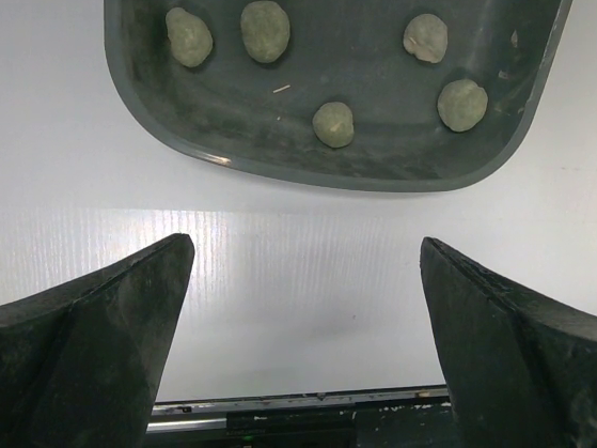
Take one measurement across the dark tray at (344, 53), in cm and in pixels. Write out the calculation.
True size ≈ 25.7 cm
Edge pixels: (108, 63), (551, 63)
Size in pixels = 551 − 108 = 443 px
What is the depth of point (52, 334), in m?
0.07
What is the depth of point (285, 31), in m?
0.26
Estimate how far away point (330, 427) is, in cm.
37.9
